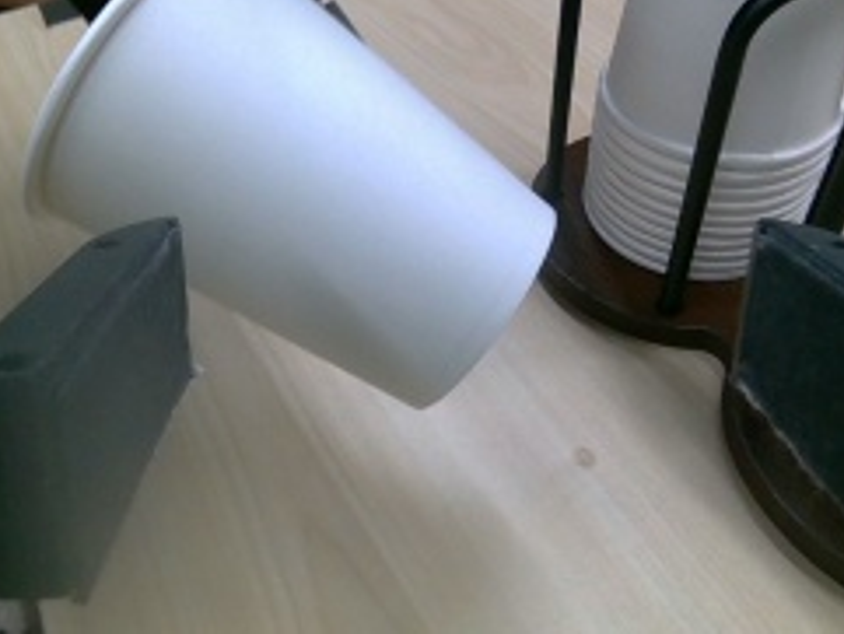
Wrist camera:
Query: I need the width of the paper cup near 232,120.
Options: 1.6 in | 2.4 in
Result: 2.4 in
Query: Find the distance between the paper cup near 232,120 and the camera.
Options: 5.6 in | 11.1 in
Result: 5.6 in
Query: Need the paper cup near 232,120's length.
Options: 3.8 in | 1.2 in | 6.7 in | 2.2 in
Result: 3.8 in
